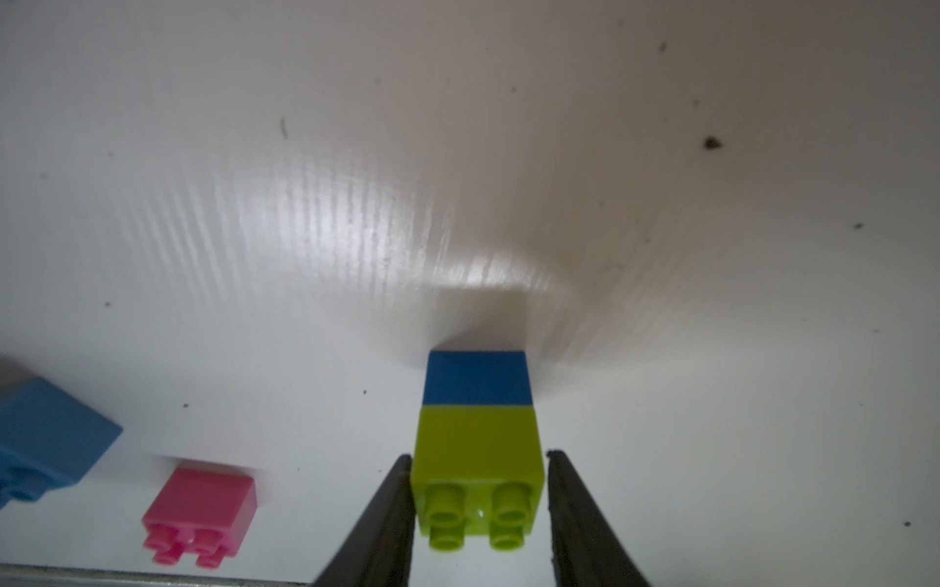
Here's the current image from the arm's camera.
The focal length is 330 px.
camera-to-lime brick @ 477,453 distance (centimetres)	8
